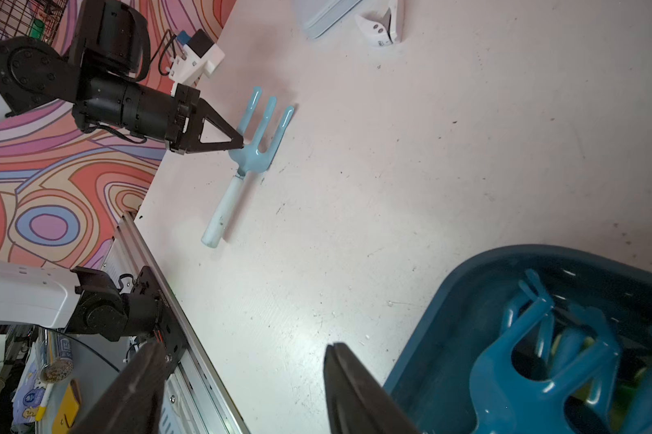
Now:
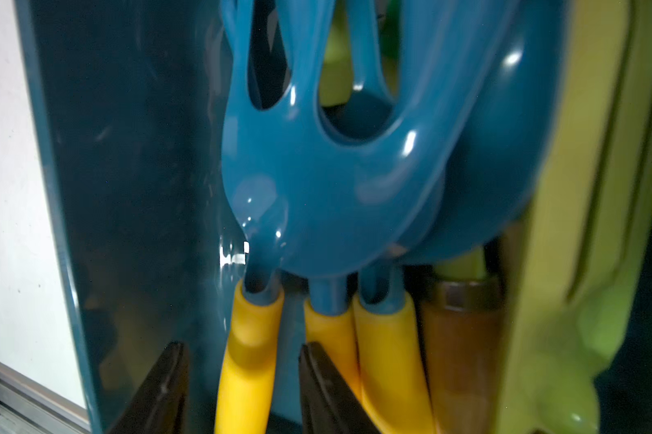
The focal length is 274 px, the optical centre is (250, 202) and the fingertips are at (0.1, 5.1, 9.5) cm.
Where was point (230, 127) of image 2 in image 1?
[486, 361]
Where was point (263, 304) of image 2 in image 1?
out of view
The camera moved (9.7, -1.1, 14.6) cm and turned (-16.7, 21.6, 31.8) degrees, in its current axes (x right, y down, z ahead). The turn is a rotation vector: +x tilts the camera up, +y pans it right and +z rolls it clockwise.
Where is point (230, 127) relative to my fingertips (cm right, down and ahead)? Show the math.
Match in image 1: (486, 361)
Lens distortion: small
Without the rotation = (486, 361) rotated by (16.7, -21.6, -31.8) degrees = (356, 166)
Parallax in x = 356 - 230 = 126 px
Pixels from centre = 356 - 250 = 106 px
Depth = (focal length × move right - pixels from centre × move ahead) / parallax = (274 × 9.7 - 106 × 14.6) / 126 = (2657.8 - 1547.6) / 126 = 1110.2 / 126 = 8.8 cm
Right of the camera = (x - centre x) × depth / focal length = (230 - 250) × 8.8 / 274 = -0.6 cm
Down from the camera = (y - centre y) × depth / focal length = (127 - 202) × 8.8 / 274 = -2.4 cm
From the fingertips = (right, down, depth) - fingertips = (-0.6, -2.4, 8.8) - (0.1, 5.1, 9.5) = (-0.7, -7.5, -0.7) cm
Between the fingers? no
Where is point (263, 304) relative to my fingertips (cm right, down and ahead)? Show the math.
Match in image 1: out of view, so can't triangulate
Depth ≈ 8.8 cm
Right of the camera ≈ 0.4 cm
Down from the camera ≈ 3.0 cm
From the fingertips = (right, down, depth) - fingertips = (0.4, 3.0, 8.8) - (0.1, 5.1, 9.5) = (0.3, -2.1, -0.7) cm
Between the fingers? no
